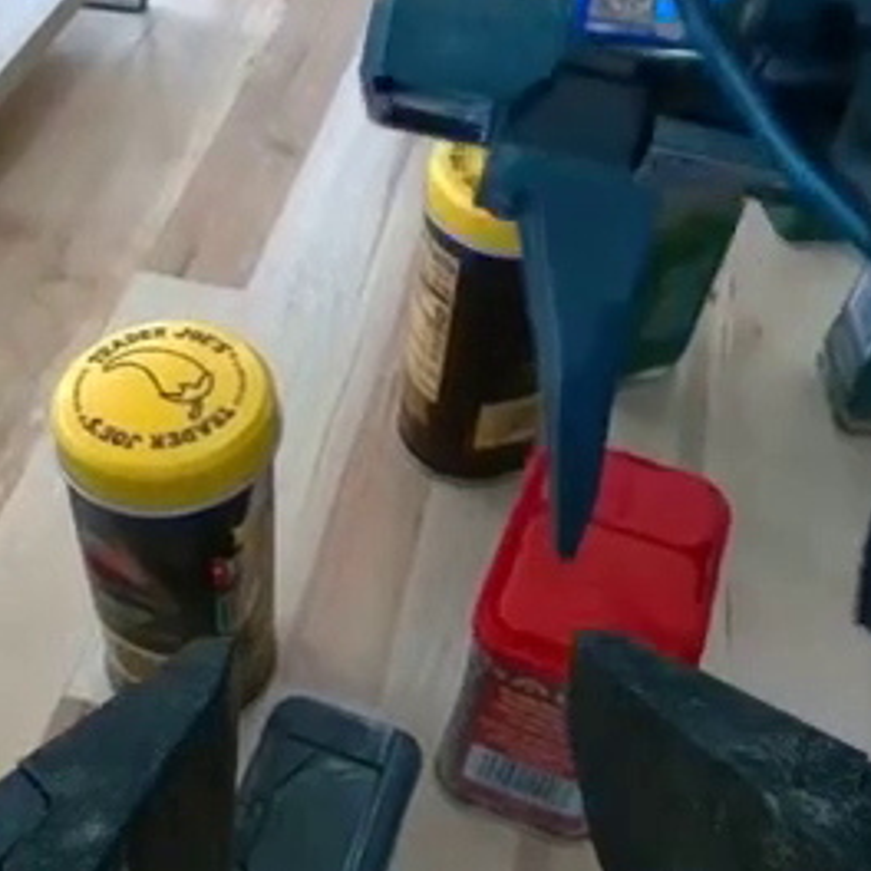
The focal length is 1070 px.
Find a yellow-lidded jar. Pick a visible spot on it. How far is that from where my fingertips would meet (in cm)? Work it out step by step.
Where the fingertips would meet: at (392, 683), depth: about 11.0 cm
Yellow-lidded jar: at (166, 404), depth: about 22.5 cm
Forward = object depth - fingertip depth = 22.5 - 11.0 = 11.5 cm
Right of the fingertips: about -3.7 cm
Down from the fingertips: about -3.8 cm
Straight-line distance = sqrt(forward^2 + right^2 + down^2) = sqrt(11.5^2 + (-3.7)^2 + (-3.8)^2) = 12.7 cm
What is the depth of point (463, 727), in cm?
25.7
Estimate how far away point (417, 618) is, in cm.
32.4
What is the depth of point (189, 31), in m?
0.549
